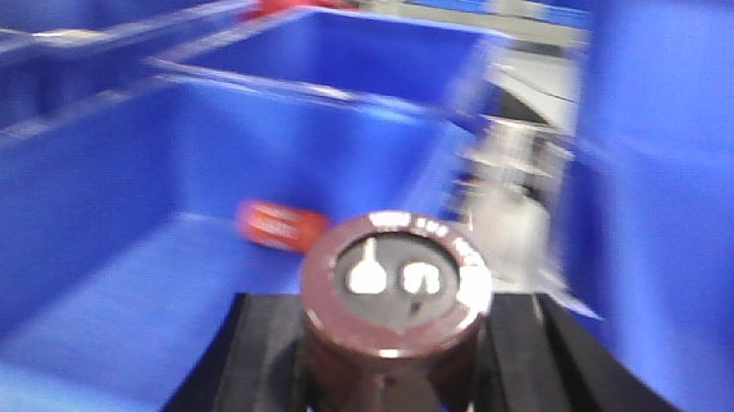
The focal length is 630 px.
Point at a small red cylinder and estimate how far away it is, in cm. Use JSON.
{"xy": [282, 224], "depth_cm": 62.8}
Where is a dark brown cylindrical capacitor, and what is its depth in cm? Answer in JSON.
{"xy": [392, 367], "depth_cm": 8.8}
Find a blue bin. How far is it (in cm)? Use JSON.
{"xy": [96, 215], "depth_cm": 55.1}
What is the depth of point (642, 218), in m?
0.562
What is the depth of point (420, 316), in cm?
9.3
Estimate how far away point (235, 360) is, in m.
0.093
